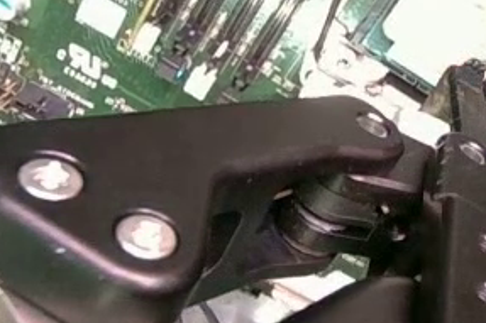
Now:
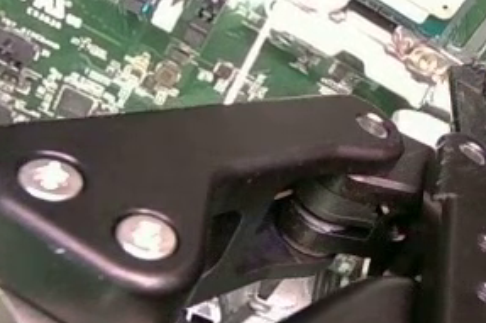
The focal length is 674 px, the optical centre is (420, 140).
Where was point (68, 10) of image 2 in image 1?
[104, 71]
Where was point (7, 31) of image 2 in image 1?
[44, 88]
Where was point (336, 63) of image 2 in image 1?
hidden
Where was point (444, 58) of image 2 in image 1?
hidden
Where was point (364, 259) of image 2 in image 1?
on the gripper
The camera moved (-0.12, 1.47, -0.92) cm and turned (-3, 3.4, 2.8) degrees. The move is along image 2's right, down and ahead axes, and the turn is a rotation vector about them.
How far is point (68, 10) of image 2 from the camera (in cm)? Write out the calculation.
Same point in image 1: (104, 71)
Lens distortion: small
Without the rotation = (104, 71) rotated by (3, -3.4, -2.8) degrees = (48, 50)
Disparity in y = 50 - 10 = 40 px
Pixels from centre = 50 - 140 = -90 px
Depth = (focal length × move down - pixels from centre × move ahead) / disparity = (674 × 1.47 - (-90) × (-0.92)) / 40 = (990.78 - 82.8) / 40 = 907.98 / 40 = 22.7 cm
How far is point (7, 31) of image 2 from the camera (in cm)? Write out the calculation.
Same point in image 1: (44, 88)
Lens distortion: too large to triangulate
Estimated depth ≈ 22.6 cm
